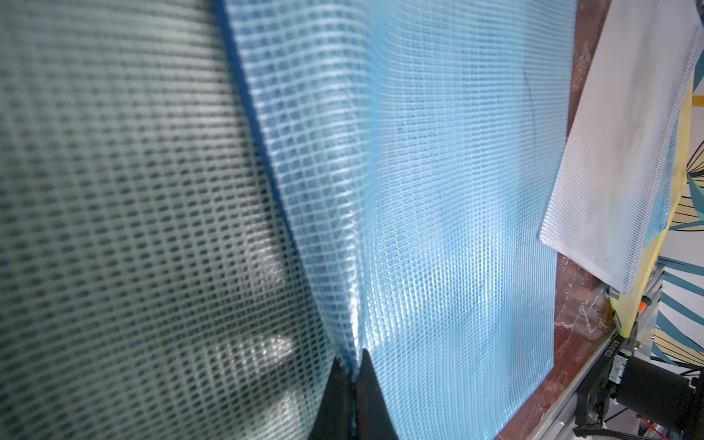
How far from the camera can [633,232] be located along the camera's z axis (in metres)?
0.318

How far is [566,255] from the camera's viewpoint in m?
0.214

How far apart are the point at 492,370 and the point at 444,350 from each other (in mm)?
66

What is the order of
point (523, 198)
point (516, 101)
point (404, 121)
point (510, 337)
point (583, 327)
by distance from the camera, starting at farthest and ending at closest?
point (583, 327) → point (510, 337) → point (523, 198) → point (516, 101) → point (404, 121)

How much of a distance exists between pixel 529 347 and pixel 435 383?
0.398 feet

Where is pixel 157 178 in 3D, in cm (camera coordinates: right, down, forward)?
(-4.8, -0.9, 6.0)

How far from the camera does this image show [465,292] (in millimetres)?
138

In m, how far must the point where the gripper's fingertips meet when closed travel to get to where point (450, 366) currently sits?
0.079

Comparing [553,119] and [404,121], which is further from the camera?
[553,119]

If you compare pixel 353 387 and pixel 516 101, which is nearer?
pixel 353 387

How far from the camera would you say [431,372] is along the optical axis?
5.25 inches

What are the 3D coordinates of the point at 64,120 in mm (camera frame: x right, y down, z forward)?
(-60, -19, 52)

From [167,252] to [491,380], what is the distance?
0.207m

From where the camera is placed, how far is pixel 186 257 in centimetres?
6.9

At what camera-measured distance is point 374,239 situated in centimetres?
9.9

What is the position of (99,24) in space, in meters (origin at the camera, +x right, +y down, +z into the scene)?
(-0.053, -0.039, 0.052)

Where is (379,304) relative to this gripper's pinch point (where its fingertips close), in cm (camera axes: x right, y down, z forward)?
(1.2, -1.6, 1.2)

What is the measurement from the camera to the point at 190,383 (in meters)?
0.077

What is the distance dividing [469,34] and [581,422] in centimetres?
43.2

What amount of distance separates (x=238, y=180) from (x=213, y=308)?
39 mm

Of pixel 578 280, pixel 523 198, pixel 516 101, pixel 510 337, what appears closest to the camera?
pixel 516 101

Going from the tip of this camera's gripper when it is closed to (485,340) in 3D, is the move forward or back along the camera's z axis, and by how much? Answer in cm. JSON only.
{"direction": "forward", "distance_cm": 6.4}

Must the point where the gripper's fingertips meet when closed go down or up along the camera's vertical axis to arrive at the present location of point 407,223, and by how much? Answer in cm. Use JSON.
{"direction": "up", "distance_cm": 4.9}

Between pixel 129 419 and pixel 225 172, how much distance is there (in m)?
0.072

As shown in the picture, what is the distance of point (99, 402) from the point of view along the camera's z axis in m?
0.066

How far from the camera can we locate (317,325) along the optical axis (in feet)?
0.323

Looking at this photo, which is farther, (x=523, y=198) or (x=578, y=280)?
(x=578, y=280)
